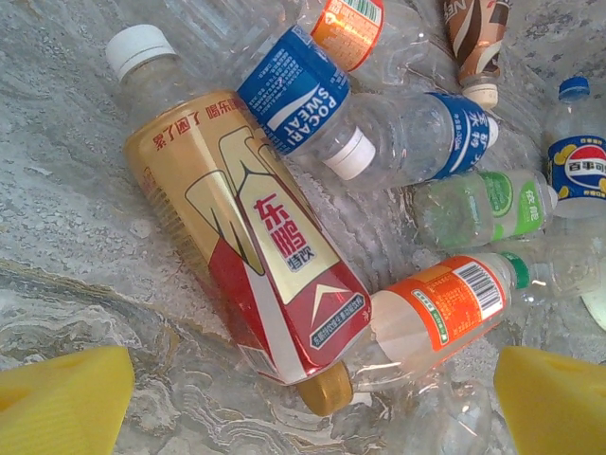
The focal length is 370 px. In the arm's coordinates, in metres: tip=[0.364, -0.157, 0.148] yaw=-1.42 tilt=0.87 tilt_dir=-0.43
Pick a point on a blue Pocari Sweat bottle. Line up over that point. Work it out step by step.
Blue Pocari Sweat bottle: pixel (293, 90)
Going straight down, the gripper lands at: (181, 342)
Offset right in the image ≈ 0.032 m
Offset up in the image ≈ 0.129 m
Image right, in the arm's axes = (cos(yaw), sin(yaw)) = (cos(-1.42), sin(-1.42)) = (0.150, -0.989)
Image up, in the arm's axes = (-sin(yaw), cos(yaw)) = (0.989, 0.150)
Move = offset right × image right + offset up × image up = 0.032 × (0.150, -0.989) + 0.129 × (0.989, 0.150) = (0.132, -0.012) m
Target = tip + move = (0.364, -0.157) + (0.132, -0.012) = (0.496, -0.169) m
Length of the move = √(0.132² + (-0.012)²) = 0.133 m
Lined up already (within 0.02 m)? 0.133 ≥ 0.02, so no
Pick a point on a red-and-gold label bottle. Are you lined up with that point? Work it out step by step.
Red-and-gold label bottle: pixel (257, 246)
Going straight down, the gripper lands at: (181, 342)
Offset right in the image ≈ 0.014 m
Offset up in the image ≈ 0.043 m
Image right, in the arm's axes = (cos(yaw), sin(yaw)) = (cos(-1.42), sin(-1.42)) = (0.150, -0.989)
Image up, in the arm's axes = (-sin(yaw), cos(yaw)) = (0.989, 0.150)
Move = offset right × image right + offset up × image up = 0.014 × (0.150, -0.989) + 0.043 × (0.989, 0.150) = (0.045, -0.007) m
Target = tip + move = (0.364, -0.157) + (0.045, -0.007) = (0.409, -0.164) m
Length of the move = √(0.045² + (-0.007)²) = 0.046 m
Lined up (within 0.02 m)? 0.046 ≥ 0.02, so no
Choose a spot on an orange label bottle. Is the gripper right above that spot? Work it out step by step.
Orange label bottle: pixel (440, 308)
Going straight down, the gripper lands at: (181, 342)
Offset right in the image ≈ 0.140 m
Offset up in the image ≈ 0.019 m
Image right, in the arm's axes = (cos(yaw), sin(yaw)) = (cos(-1.42), sin(-1.42)) = (0.150, -0.989)
Image up, in the arm's axes = (-sin(yaw), cos(yaw)) = (0.989, 0.150)
Move = offset right × image right + offset up × image up = 0.140 × (0.150, -0.989) + 0.019 × (0.989, 0.150) = (0.040, -0.136) m
Target = tip + move = (0.364, -0.157) + (0.040, -0.136) = (0.404, -0.293) m
Length of the move = √(0.040² + (-0.136)²) = 0.142 m
Lined up (within 0.02 m)? 0.142 ≥ 0.02, so no
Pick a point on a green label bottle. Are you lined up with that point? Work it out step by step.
Green label bottle: pixel (483, 204)
Going straight down, the gripper lands at: (181, 342)
Offset right in the image ≈ 0.198 m
Offset up in the image ≈ 0.095 m
Image right, in the arm's axes = (cos(yaw), sin(yaw)) = (cos(-1.42), sin(-1.42)) = (0.150, -0.989)
Image up, in the arm's axes = (-sin(yaw), cos(yaw)) = (0.989, 0.150)
Move = offset right × image right + offset up × image up = 0.198 × (0.150, -0.989) + 0.095 × (0.989, 0.150) = (0.124, -0.182) m
Target = tip + move = (0.364, -0.157) + (0.124, -0.182) = (0.488, -0.339) m
Length of the move = √(0.124² + (-0.182)²) = 0.220 m
Lined up (within 0.02 m)? 0.220 ≥ 0.02, so no
